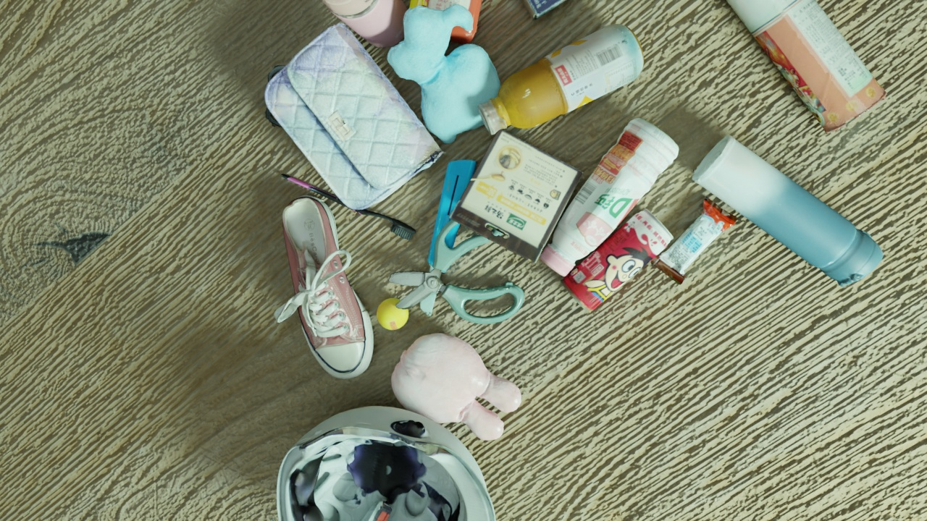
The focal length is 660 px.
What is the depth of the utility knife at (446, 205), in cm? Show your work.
Edges: (462, 159), (433, 266)
Real size across the view: about 13.9 cm
Size in the image = sqrt((462 - 433)^2 + (266 - 159)^2) = 111 px
Depth = focal length * real size / size in the image = 660 * 13.9 / 111 = 82.6 cm
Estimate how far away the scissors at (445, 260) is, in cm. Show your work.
Edges: (391, 282), (511, 282)
Real size across the view: about 14.8 cm
Size in the image = 511 - 391 = 120 px
Depth = focal length * real size / size in the image = 660 * 14.8 / 120 = 81.4 cm
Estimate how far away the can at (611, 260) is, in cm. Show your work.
Edges: (576, 297), (661, 222)
Real size across the view: about 13.5 cm
Size in the image = sqrt((661 - 576)^2 + (297 - 222)^2) = 113 px
Depth = focal length * real size / size in the image = 660 * 13.5 / 113 = 78.8 cm
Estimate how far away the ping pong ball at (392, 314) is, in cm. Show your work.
Edges: (376, 314), (409, 314)
Real size across the view: about 4.1 cm
Size in the image = 409 - 376 = 33 px
Depth = focal length * real size / size in the image = 660 * 4.1 / 33 = 82.0 cm
